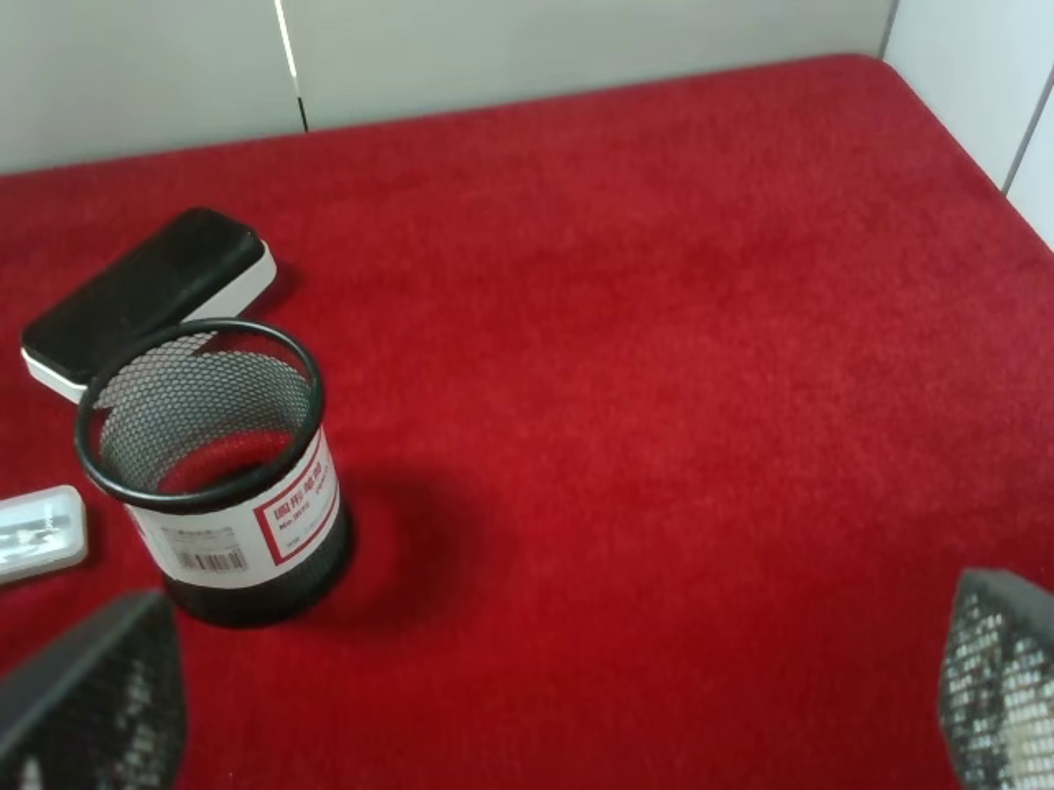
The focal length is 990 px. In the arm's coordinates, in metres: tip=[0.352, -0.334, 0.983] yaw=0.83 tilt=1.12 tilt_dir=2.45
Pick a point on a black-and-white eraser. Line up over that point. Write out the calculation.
Black-and-white eraser: pixel (150, 297)
Where the gripper would land: below the image
Gap right in the image ~ -0.210 m
Gap up in the image ~ 0.315 m
Image right, in the arm's axes = (cos(yaw), sin(yaw)) = (cos(0.83), sin(0.83)) = (0.675, 0.738)
Image up, in the arm's axes = (-sin(yaw), cos(yaw)) = (-0.738, 0.675)
Move = gap right * image right + gap up * image up = -0.210 * (0.675, 0.738) + 0.315 * (-0.738, 0.675) = (-0.374, 0.058) m
Target = tip + move = (0.352, -0.334) + (-0.374, 0.058) = (-0.022, -0.276) m
Distance to move = sqrt((-0.374)**2 + 0.058**2) = 0.378 m
Lined up already (within 0.02 m)? 0.378 >= 0.02, so no
